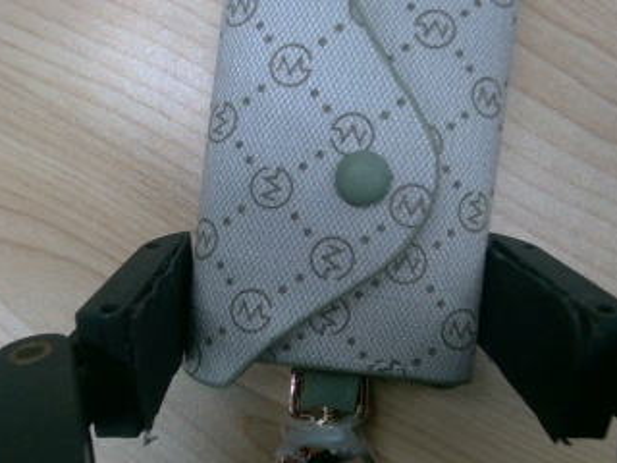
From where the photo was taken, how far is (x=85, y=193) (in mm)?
107

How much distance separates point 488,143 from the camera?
3.53 inches

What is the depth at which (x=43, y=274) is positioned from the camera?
0.353 ft

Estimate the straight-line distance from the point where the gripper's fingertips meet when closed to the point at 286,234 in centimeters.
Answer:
3.3

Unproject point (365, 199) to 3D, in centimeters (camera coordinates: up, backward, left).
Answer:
(0.6, -8.0, -1.1)

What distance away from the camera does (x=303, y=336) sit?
0.087 meters

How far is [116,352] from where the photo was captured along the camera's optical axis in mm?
61

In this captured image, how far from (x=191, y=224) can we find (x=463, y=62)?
0.073m

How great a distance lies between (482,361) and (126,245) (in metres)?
0.096

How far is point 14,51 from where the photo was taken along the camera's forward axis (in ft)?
0.352

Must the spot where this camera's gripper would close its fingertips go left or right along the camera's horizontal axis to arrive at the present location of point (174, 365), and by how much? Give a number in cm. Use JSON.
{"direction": "left", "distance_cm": 3.1}

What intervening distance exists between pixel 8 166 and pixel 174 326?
0.072 meters

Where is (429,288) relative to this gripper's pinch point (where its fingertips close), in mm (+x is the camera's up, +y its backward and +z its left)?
(-5, 27, -18)

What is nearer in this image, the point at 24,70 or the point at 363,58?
the point at 363,58

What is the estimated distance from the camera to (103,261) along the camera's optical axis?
0.107 meters

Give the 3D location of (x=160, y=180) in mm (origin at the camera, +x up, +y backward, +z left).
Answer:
(13, -107, 38)

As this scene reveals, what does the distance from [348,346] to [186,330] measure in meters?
0.033

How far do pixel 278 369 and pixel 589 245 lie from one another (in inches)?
3.31

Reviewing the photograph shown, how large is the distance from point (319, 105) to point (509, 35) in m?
0.045

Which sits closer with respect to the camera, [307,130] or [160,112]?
[307,130]

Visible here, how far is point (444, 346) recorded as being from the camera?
87 mm

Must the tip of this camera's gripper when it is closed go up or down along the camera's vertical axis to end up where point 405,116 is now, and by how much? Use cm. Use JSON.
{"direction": "up", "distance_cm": 2.8}

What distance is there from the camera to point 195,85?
4.20 inches

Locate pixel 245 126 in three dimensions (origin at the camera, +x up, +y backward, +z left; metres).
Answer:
(0.018, -0.073, 0.011)

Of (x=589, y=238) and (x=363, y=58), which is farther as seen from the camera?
(x=589, y=238)
